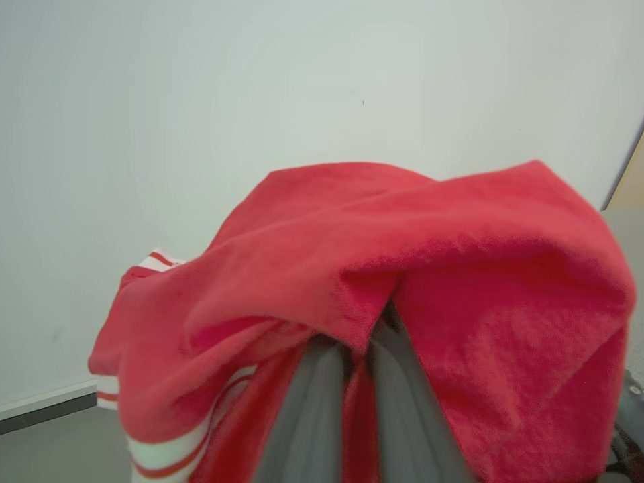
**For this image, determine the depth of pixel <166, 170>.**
~57.2 centimetres

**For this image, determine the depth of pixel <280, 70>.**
~58.1 centimetres

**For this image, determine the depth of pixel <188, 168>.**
~58.6 centimetres

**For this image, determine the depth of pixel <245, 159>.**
~62.1 centimetres

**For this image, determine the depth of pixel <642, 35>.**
~97.0 centimetres

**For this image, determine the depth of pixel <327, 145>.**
~68.0 centimetres

